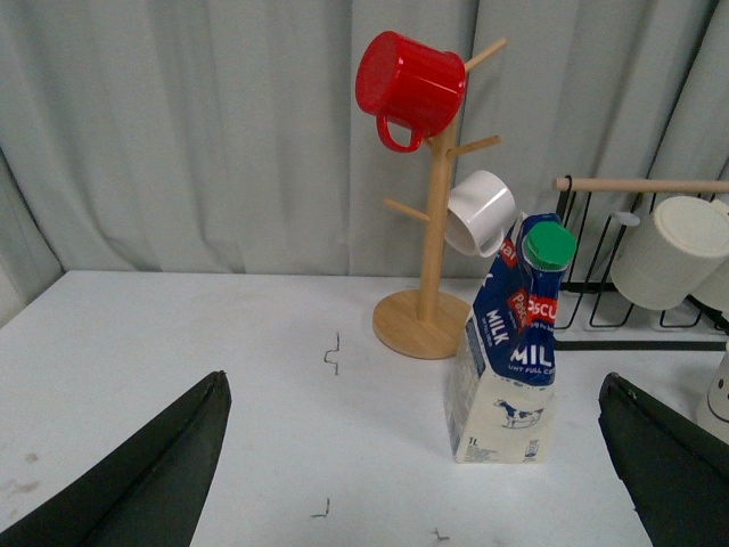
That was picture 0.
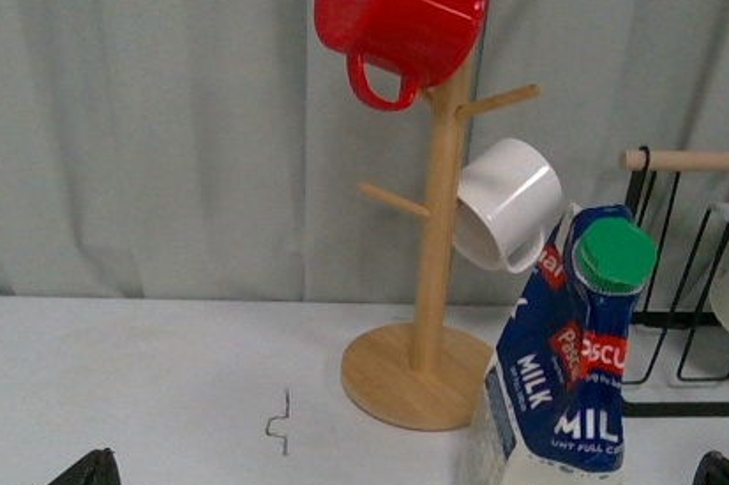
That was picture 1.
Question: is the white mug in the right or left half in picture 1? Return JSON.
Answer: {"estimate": "right"}

